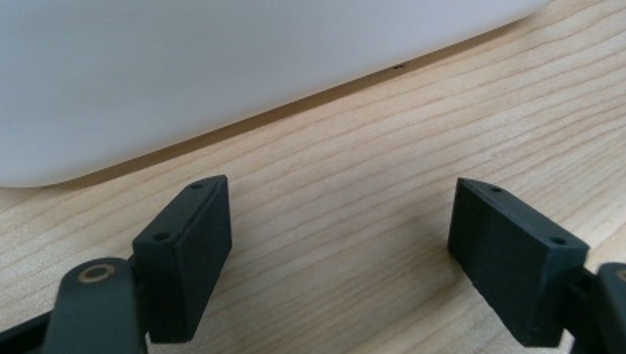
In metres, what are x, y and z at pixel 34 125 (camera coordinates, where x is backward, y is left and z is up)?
(-0.085, 0.069, 0.013)

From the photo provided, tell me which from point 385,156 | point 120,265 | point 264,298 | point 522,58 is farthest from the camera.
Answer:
point 522,58

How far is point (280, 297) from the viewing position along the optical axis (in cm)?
9.9

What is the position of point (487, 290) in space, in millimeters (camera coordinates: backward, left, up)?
(-76, -38, -25)

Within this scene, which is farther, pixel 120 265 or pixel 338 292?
pixel 338 292

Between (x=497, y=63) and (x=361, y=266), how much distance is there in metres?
0.11

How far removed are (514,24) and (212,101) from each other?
143mm

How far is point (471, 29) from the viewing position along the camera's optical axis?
13.5 centimetres

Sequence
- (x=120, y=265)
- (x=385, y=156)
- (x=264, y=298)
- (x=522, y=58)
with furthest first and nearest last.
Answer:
(x=522, y=58)
(x=385, y=156)
(x=264, y=298)
(x=120, y=265)

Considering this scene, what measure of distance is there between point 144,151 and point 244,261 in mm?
47

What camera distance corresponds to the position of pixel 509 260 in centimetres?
6.7

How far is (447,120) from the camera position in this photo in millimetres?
131

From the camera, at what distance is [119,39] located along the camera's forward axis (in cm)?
7.5

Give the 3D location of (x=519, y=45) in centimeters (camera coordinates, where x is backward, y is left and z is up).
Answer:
(-15.3, -9.1, 5.8)

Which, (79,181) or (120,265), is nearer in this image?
(120,265)

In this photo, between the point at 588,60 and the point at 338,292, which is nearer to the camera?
the point at 338,292

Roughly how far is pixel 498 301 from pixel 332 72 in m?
0.08

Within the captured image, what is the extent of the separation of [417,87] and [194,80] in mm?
87

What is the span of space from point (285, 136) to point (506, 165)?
7.8 centimetres

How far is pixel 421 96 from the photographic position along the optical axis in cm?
13.7

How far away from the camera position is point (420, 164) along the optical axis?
12.2 centimetres

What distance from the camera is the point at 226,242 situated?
0.10 meters

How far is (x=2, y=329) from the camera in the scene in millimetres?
93
